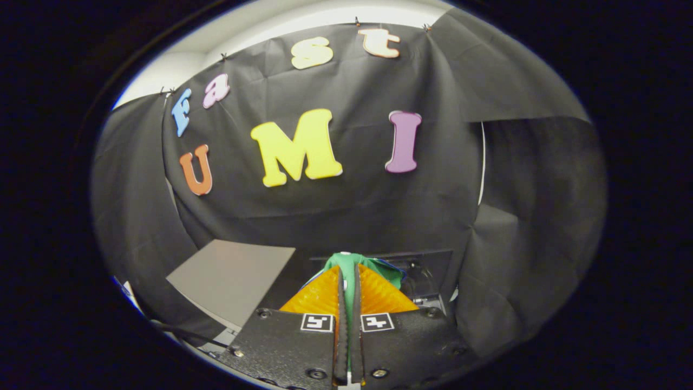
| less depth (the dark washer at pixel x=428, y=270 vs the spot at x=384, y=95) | dark washer at pixel x=428, y=270 |
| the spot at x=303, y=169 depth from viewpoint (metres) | 0.654 |
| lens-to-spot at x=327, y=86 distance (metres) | 0.525 |
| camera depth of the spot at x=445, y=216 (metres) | 0.682 |
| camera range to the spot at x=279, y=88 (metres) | 0.526 |
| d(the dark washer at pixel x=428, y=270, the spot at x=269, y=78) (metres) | 0.962 |
